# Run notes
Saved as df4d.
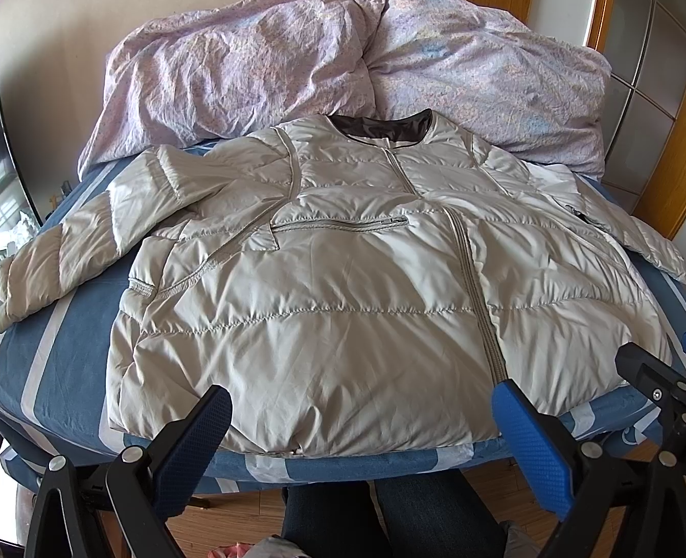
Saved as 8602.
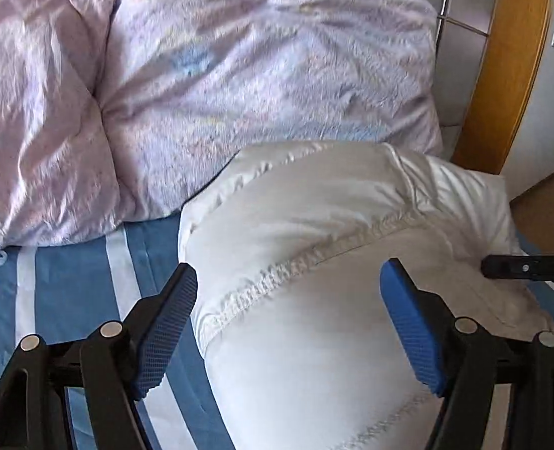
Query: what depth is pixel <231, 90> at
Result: 36.6 cm from the camera.
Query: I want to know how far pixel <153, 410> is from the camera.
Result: It's 21.8 cm away.
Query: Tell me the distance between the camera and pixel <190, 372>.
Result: 25.1 cm, roughly.
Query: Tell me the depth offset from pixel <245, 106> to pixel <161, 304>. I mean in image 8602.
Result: Just about -27.8 cm.
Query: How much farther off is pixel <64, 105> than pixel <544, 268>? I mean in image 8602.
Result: Pixel <64, 105> is farther by 11.6 cm.
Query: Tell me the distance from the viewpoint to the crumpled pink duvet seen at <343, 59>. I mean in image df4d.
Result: Roughly 47.9 cm from the viewpoint.
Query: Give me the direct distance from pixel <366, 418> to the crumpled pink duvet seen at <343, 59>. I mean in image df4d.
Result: My estimate is 57.8 cm.
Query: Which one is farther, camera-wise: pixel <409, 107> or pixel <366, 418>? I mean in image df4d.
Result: Pixel <409, 107>, it's more distant.
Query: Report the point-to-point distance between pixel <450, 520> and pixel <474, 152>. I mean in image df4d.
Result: Roughly 58.0 cm.
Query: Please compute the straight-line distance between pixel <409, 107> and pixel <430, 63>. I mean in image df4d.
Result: Close to 11.7 cm.
